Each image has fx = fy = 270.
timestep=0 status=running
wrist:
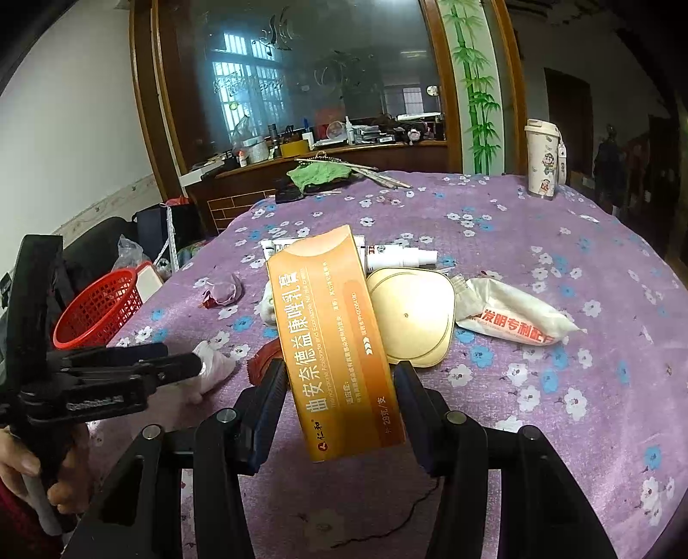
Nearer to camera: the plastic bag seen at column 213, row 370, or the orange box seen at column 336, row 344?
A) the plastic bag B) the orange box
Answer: B
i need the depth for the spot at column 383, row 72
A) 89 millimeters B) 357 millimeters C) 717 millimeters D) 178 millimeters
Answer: C
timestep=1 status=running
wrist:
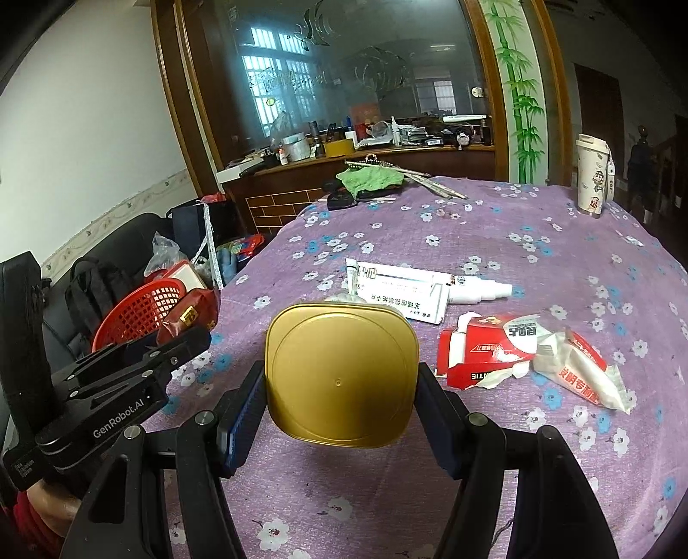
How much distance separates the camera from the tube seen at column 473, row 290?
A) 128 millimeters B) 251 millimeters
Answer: B
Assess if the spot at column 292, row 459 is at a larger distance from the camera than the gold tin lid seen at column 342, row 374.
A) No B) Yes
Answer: B
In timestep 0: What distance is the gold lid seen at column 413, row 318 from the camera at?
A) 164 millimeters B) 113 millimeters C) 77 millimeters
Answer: A
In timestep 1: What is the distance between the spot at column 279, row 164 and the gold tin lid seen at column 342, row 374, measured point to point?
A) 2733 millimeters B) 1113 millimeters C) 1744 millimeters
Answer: B
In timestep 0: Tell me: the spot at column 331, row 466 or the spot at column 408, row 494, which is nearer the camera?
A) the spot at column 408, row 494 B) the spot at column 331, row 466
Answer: A
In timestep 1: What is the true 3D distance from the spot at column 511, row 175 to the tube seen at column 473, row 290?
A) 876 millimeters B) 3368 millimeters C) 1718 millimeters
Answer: A
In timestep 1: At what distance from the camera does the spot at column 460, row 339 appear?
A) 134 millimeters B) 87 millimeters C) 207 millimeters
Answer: C
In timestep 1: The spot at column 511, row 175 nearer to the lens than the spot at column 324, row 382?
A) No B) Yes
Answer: A
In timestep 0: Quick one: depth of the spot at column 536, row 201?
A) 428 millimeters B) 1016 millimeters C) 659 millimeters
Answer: A
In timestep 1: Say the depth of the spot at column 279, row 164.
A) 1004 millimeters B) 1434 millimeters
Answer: A
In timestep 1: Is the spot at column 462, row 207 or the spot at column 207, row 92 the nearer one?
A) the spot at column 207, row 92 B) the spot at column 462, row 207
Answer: B
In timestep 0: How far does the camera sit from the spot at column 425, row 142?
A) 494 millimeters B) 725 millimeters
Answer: B
